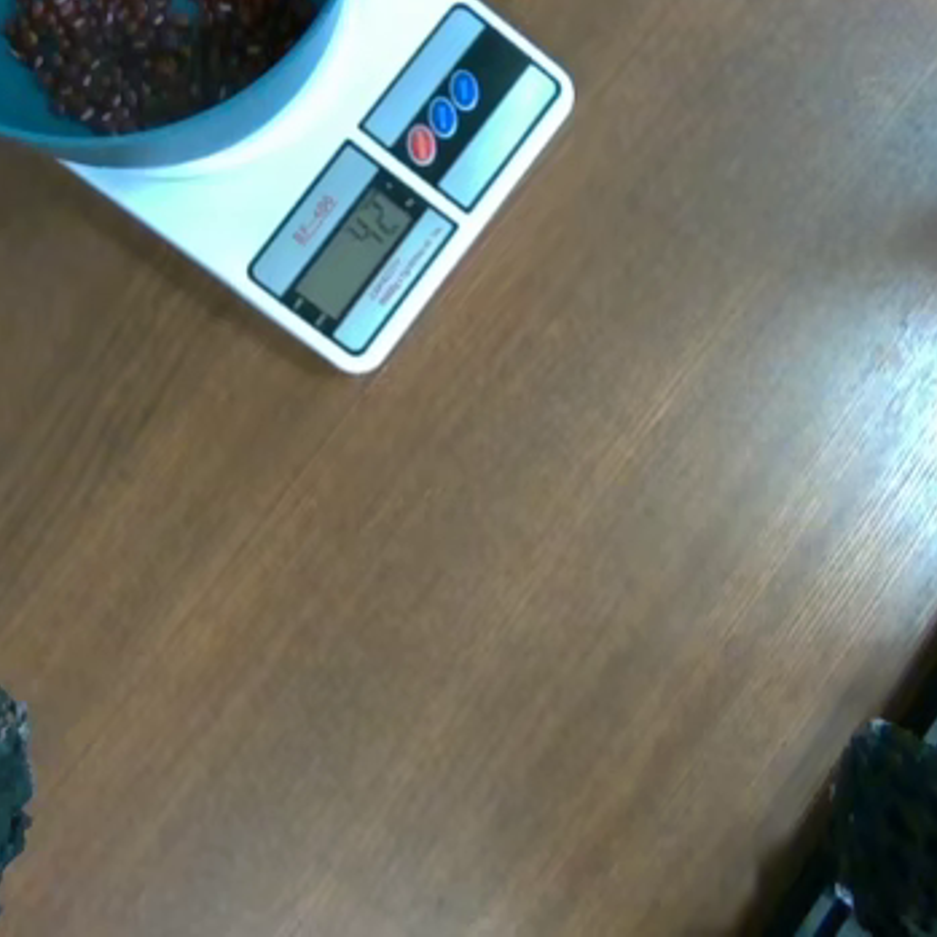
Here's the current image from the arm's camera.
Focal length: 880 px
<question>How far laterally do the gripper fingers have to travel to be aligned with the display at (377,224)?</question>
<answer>From here, 1.1 inches to the left.</answer>
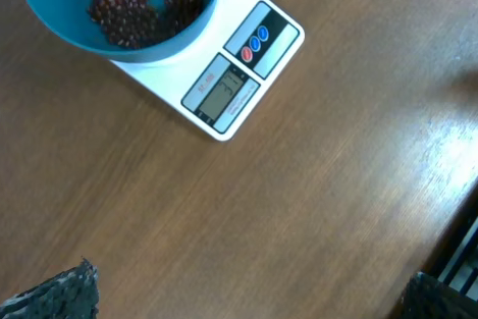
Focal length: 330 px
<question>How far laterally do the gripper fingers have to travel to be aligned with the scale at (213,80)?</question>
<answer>From here, 1.8 inches to the left.</answer>
